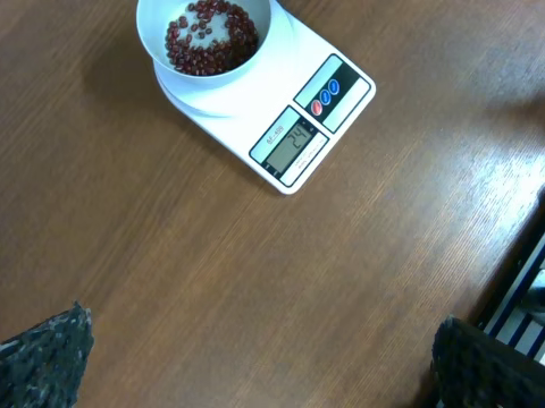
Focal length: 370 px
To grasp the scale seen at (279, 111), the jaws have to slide right.
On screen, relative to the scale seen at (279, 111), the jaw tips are lower.
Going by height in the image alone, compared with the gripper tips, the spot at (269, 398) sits lower.
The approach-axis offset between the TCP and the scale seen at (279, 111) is 0.31 m.
